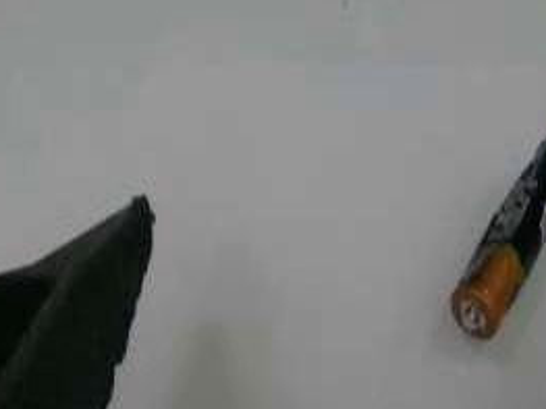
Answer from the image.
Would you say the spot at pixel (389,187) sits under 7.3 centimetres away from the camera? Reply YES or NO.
NO
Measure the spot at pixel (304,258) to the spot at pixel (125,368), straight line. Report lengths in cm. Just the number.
3.5
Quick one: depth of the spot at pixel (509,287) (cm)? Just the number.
11.5
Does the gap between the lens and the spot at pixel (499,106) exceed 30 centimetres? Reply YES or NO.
NO
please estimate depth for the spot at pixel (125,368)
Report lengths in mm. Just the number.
119
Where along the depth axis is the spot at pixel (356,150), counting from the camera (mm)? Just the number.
144
